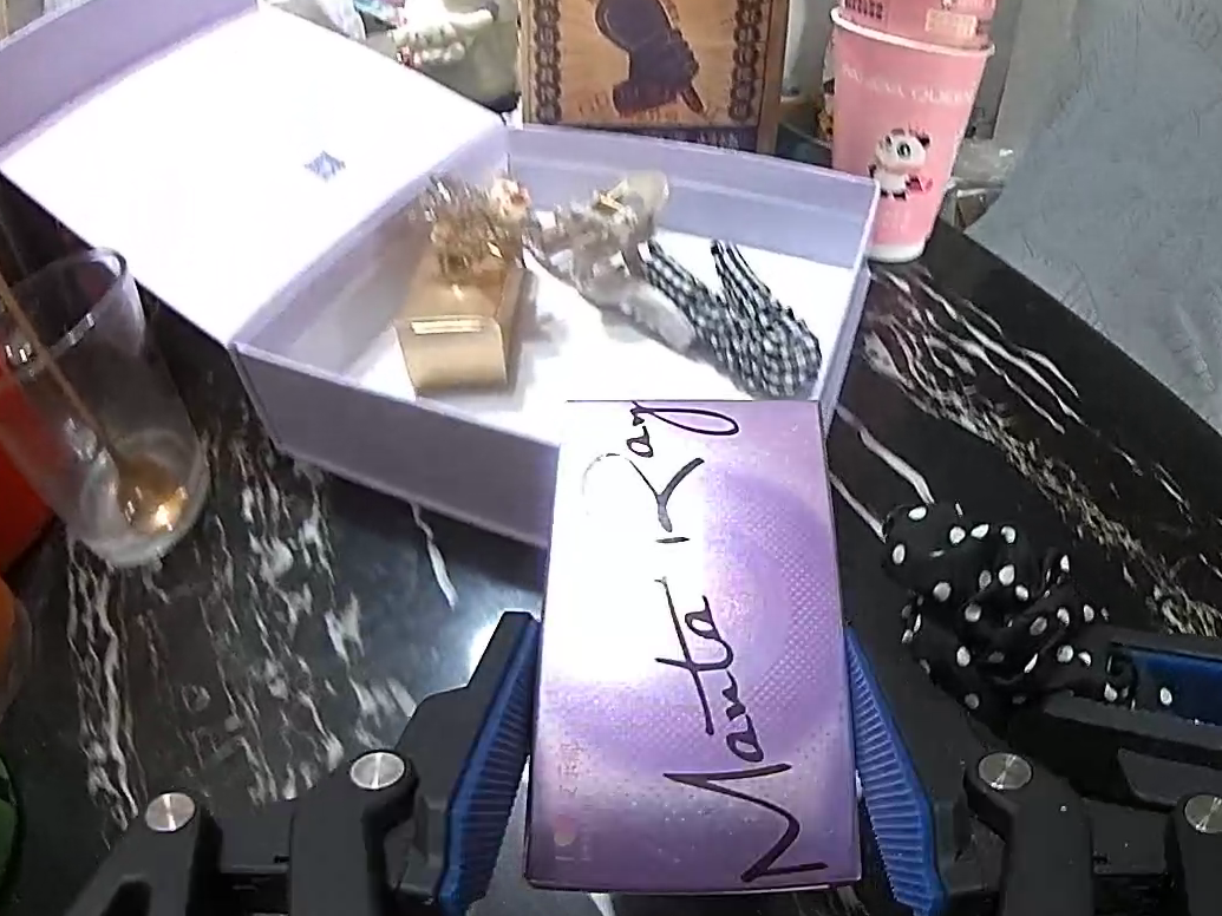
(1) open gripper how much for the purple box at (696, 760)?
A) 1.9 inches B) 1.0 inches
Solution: A
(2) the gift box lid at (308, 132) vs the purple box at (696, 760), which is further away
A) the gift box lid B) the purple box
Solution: A
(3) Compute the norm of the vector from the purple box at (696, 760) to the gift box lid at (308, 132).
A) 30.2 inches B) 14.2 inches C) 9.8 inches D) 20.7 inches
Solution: B
